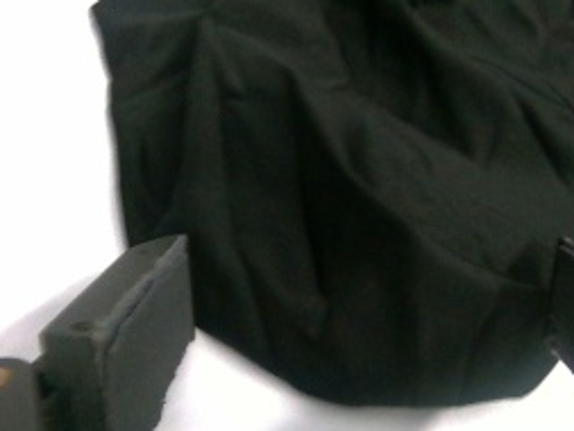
Relative to the camera, the black cloth at pixel [436, 175] sits at a depth of 0.139 metres.
Straight-line distance, the black cloth at pixel [436, 175] to pixel [164, 207]: 0.076 metres.
By my estimate, pixel [53, 205] is 0.116 metres from the camera.
distance from pixel [46, 250] to pixel [121, 350] is roughly 0.055 metres
In this image, the depth of pixel [389, 246] is roughly 0.112 metres.
The camera is separated from pixel [121, 350] by 0.066 metres.
The camera sees pixel [46, 250] at a depth of 0.111 metres.
